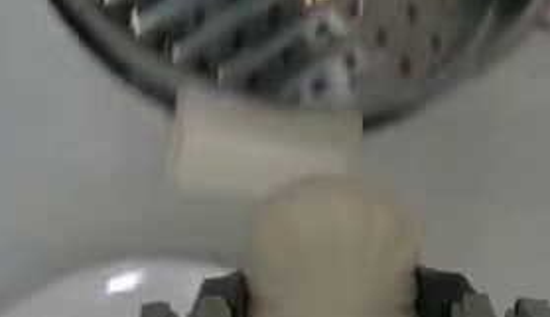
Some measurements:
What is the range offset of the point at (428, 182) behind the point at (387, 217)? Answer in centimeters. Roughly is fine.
29 cm.
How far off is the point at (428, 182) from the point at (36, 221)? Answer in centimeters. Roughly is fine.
30 cm.
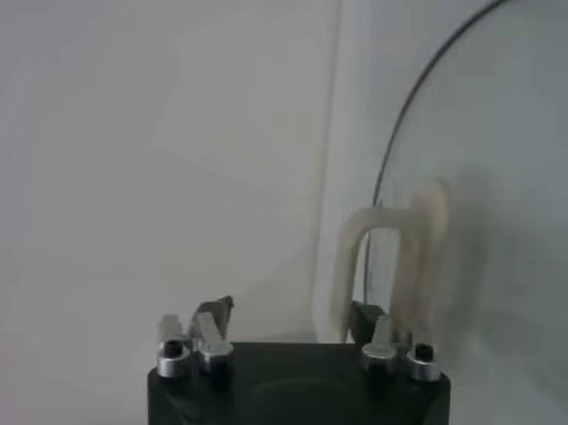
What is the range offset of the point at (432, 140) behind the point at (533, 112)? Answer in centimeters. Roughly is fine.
8 cm.
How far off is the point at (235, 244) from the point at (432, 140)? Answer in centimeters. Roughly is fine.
40 cm.
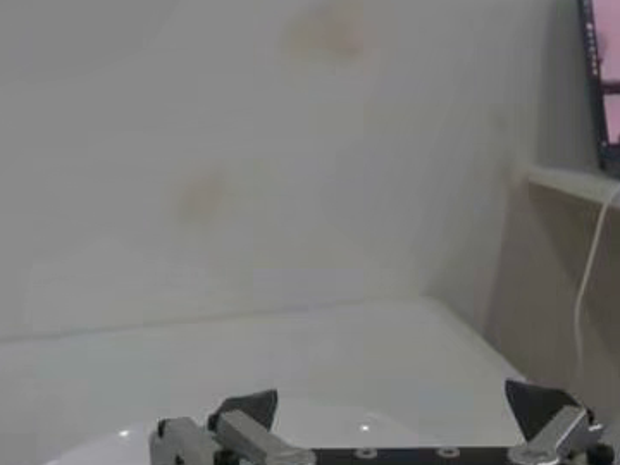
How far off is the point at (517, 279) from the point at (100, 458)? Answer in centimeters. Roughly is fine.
55 cm.
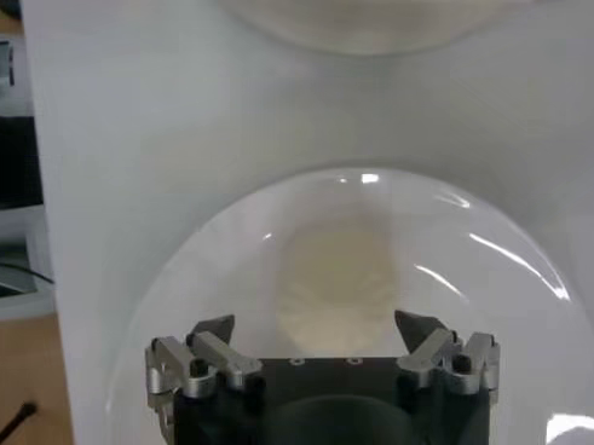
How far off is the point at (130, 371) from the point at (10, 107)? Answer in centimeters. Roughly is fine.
76 cm.
